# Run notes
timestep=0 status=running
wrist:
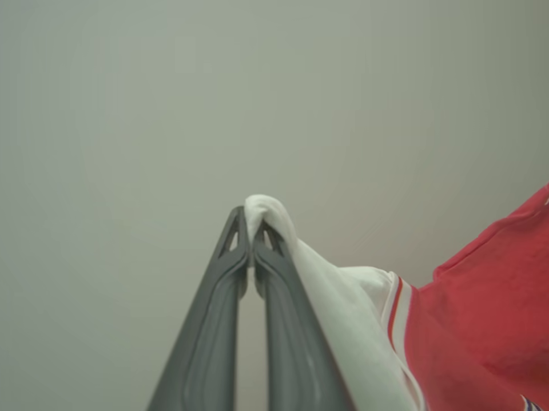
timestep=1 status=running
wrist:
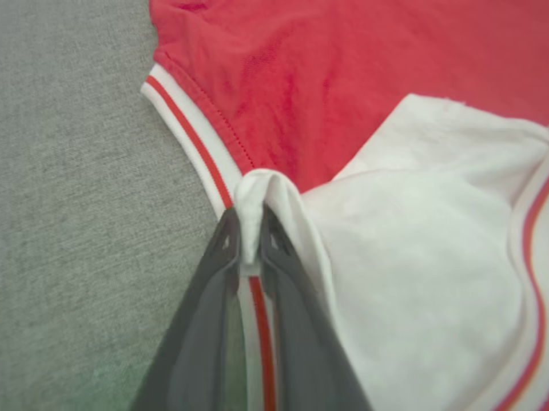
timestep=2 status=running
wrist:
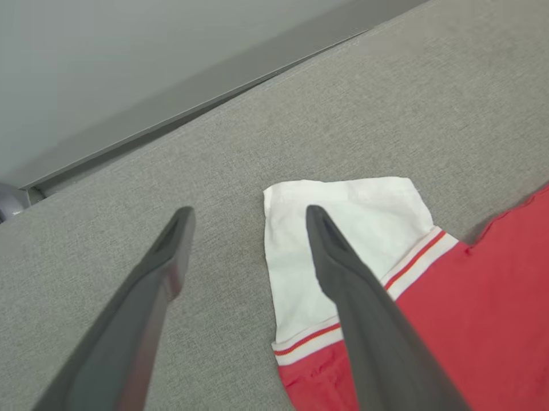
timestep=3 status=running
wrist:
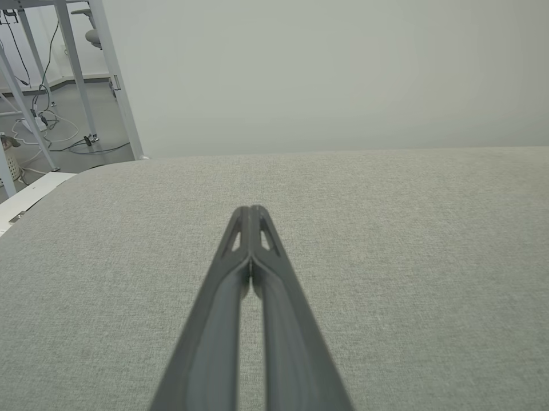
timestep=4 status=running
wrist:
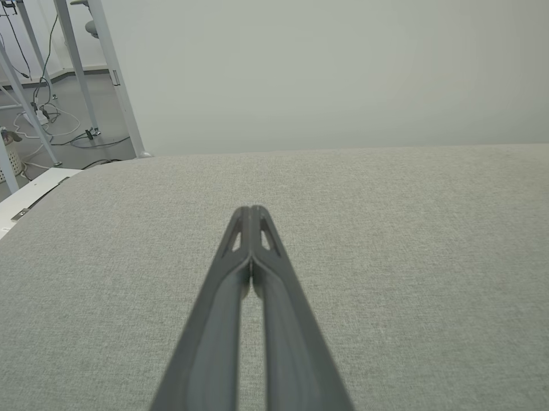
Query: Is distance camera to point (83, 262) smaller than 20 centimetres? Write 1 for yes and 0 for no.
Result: 0
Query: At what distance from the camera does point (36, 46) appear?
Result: about 178.4 centimetres
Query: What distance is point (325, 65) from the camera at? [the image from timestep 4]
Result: about 59.5 centimetres
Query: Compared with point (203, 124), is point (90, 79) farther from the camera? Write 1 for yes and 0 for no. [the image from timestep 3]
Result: 1
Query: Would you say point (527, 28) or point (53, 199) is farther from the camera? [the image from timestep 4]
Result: point (527, 28)
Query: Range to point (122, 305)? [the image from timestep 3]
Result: about 23.2 centimetres
